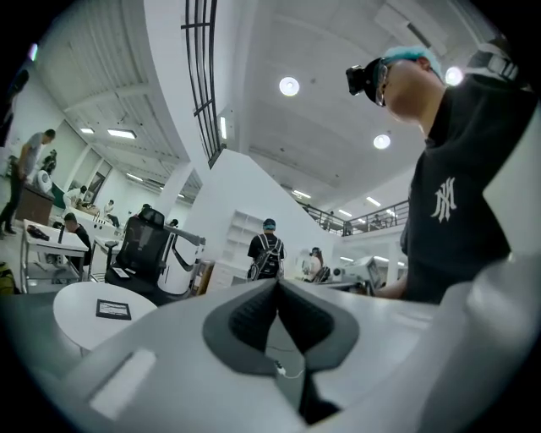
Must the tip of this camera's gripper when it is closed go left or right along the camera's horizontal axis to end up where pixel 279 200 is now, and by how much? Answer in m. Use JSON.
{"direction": "right", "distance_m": 0.156}

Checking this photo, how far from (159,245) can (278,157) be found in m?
5.987

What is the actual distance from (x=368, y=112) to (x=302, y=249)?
451.9 cm

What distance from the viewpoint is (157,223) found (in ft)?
4.199

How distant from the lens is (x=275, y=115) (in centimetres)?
398.4

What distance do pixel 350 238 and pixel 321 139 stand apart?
4139mm

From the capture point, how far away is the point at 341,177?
568.1 cm

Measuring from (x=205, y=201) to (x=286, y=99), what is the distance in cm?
404.6

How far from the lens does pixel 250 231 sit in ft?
9.261

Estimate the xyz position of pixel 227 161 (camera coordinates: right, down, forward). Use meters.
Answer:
(-1.284, -1.504, 3.333)

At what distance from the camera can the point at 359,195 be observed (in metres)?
5.991

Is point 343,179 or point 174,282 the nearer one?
point 174,282

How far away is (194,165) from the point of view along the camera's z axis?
2327mm

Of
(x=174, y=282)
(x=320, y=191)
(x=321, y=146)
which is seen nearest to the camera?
(x=174, y=282)

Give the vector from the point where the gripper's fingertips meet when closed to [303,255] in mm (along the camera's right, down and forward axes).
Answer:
(775, 992, 3019)

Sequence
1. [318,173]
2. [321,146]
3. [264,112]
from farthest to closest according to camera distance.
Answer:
1. [318,173]
2. [321,146]
3. [264,112]

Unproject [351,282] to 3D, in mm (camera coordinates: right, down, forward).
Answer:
(156, 136, 214)

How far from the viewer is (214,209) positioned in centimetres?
286.6

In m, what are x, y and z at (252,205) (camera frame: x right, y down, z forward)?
(-0.524, -0.251, 3.148)

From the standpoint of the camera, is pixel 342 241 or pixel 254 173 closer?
pixel 254 173

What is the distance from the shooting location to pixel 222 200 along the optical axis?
2.984 metres

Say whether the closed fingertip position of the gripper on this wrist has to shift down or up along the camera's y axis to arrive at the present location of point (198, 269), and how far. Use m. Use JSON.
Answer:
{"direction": "down", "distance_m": 0.898}

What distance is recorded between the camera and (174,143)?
5.580 feet

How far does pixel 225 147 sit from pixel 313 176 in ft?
14.782

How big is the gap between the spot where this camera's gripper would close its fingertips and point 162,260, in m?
1.909

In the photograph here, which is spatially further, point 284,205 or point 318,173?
point 318,173

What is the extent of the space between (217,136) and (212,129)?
0.380m
